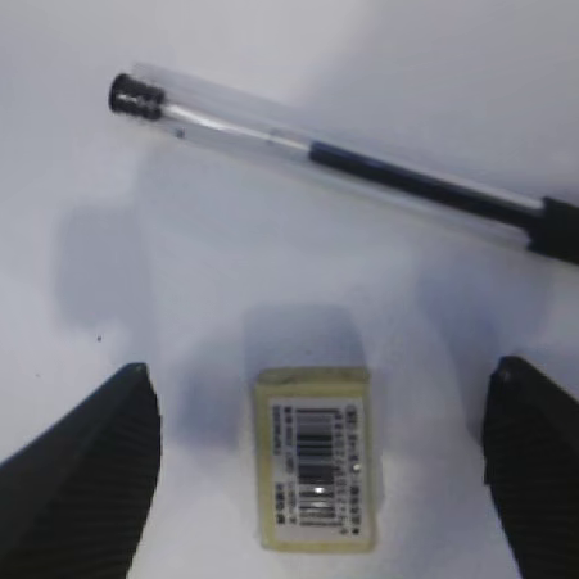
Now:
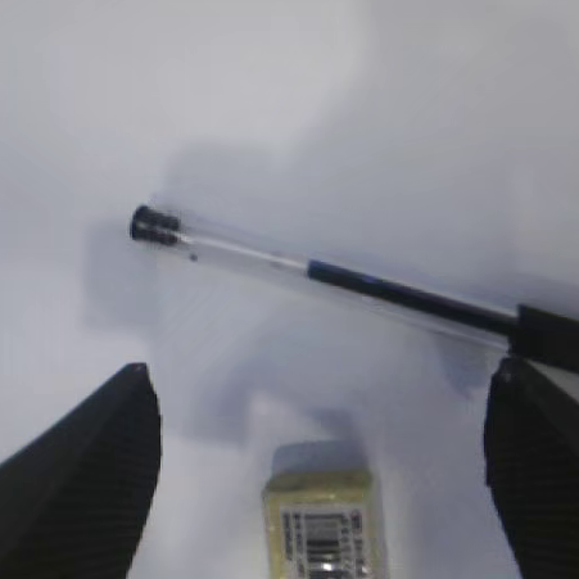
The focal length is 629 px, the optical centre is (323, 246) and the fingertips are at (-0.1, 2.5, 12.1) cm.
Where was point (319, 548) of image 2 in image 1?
[310, 442]
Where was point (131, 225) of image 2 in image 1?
[110, 95]
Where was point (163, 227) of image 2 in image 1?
[146, 100]
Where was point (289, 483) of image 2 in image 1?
[280, 377]
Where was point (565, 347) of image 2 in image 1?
out of view
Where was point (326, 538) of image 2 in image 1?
[318, 432]
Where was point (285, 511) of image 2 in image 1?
[275, 404]
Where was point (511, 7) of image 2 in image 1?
out of view
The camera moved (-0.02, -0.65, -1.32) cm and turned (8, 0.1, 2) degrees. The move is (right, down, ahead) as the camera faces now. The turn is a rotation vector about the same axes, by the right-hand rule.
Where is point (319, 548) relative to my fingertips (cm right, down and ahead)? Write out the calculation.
In image 1: (310, 442)
Lens distortion: small
With the camera's turn undone = (310, 442) rotated by (-8, -0.1, -2) degrees = (317, 544)
Shift in y = 544 - 548 = -4 px, too small to triangulate
Estimated depth ≈ 12.5 cm
Right of the camera = (x - centre x) · depth / focal length = (319 - 323) · 12.5 / 629 = -0.1 cm
Down from the camera = (y - centre y) · depth / focal length = (548 - 246) · 12.5 / 629 = 6.0 cm
Offset = (right, down, depth) - fingertips = (-0.1, 6.0, 12.5) - (-0.1, 2.5, 12.1) = (0.0, 3.5, 0.4) cm
Would the fingertips close on that exact spot? no
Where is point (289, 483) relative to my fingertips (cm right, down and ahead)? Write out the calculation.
In image 1: (280, 377)
Lens distortion: small
With the camera's turn undone = (280, 377) rotated by (-8, -0.1, -2) degrees = (283, 474)
Shift in y = 474 - 483 = -9 px, too small to triangulate
Estimated depth ≈ 13.2 cm
Right of the camera = (x - centre x) · depth / focal length = (289 - 323) · 13.2 / 629 = -0.7 cm
Down from the camera = (y - centre y) · depth / focal length = (483 - 246) · 13.2 / 629 = 5.0 cm
Offset = (right, down, depth) - fingertips = (-0.7, 5.0, 13.2) - (-0.1, 2.5, 12.1) = (-0.6, 2.5, 1.1) cm
Would the fingertips close on that exact spot? no
